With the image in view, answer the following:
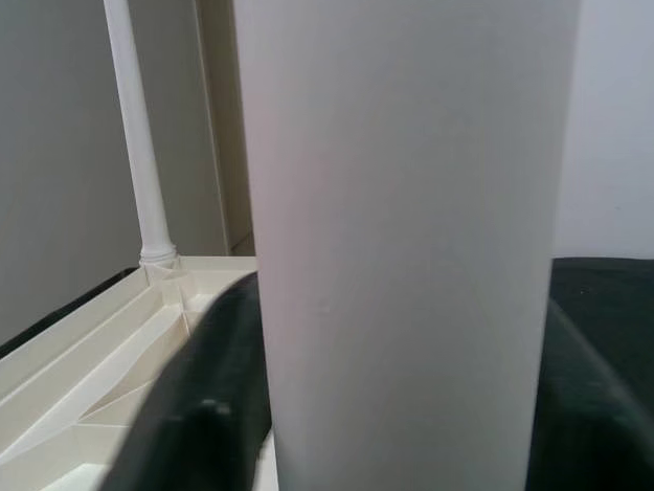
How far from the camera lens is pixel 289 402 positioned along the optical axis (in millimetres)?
60

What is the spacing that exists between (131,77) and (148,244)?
0.723ft

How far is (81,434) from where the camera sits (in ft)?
1.019

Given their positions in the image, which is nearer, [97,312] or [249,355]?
[249,355]

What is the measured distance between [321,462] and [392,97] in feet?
0.166

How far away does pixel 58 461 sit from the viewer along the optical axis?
0.297 m

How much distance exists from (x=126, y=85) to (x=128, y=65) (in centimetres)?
2.4

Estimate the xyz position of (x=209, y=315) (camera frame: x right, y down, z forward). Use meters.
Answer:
(-0.019, 0.011, 0.070)

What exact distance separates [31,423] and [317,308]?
1.287 ft

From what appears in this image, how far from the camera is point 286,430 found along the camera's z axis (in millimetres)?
62

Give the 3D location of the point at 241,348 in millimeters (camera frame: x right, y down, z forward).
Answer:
(-13, 15, 63)

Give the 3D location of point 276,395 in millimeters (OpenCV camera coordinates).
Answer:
(-7, 21, 61)

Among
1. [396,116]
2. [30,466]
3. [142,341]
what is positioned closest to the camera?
[396,116]

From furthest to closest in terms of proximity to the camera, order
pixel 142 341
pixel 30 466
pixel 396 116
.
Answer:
pixel 142 341 > pixel 30 466 > pixel 396 116

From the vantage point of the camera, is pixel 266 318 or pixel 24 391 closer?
pixel 266 318

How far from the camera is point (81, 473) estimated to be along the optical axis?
29.3 cm

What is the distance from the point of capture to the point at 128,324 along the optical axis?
19.47 inches

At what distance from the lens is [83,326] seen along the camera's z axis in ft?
1.492

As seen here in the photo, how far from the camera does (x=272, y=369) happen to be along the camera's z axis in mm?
61

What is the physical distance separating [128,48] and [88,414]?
0.434 m

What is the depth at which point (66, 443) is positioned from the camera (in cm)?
30.6

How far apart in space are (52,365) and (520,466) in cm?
43.9

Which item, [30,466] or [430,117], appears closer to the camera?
[430,117]
